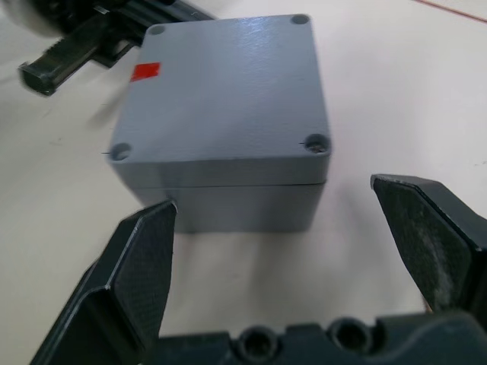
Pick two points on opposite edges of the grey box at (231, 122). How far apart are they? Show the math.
True span: about 6.7 cm
Edges: (117, 124), (326, 122)
Span in the image = sqrt((326 - 117)^2 + (124 - 122)^2) = 209 px
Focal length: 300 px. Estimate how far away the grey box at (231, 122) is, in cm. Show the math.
Depth = focal length * true span / span in the image = 300 * 6.7 / 209 = 9.6 cm
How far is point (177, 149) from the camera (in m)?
0.09
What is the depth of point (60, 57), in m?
0.14
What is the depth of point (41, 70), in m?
0.13
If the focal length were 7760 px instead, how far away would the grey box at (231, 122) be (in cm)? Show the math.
Depth = focal length * true span / span in the image = 7760 * 6.7 / 209 = 248.8 cm
